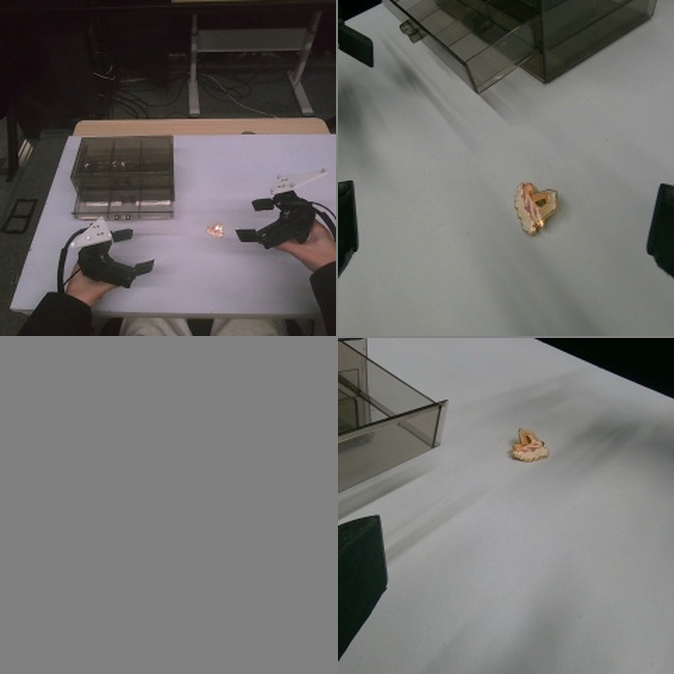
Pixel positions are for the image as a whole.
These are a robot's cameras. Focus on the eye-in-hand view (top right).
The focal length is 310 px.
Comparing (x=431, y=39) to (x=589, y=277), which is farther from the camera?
(x=431, y=39)

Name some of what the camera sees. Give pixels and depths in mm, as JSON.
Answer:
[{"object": "trinket", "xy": [534, 206], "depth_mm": 208}]

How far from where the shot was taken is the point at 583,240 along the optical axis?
19.9cm

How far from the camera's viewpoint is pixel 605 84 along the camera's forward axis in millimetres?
273

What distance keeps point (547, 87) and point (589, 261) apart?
6.30 inches

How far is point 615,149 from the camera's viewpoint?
0.23 m

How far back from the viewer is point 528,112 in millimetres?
270

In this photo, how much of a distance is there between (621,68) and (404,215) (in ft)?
0.74

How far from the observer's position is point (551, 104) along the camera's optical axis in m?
0.27

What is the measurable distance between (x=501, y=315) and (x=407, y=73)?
0.894 ft

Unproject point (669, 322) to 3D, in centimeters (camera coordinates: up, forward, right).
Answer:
(-8.0, 16.8, 8.4)

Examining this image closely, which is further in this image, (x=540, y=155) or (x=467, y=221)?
(x=540, y=155)

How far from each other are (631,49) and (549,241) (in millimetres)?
200

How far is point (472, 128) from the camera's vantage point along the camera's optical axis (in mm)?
271

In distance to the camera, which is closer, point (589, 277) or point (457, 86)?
point (589, 277)

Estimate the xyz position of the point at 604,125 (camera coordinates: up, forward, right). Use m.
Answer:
(0.033, 0.248, 0.076)

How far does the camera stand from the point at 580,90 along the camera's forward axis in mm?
275

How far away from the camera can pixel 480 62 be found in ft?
0.76
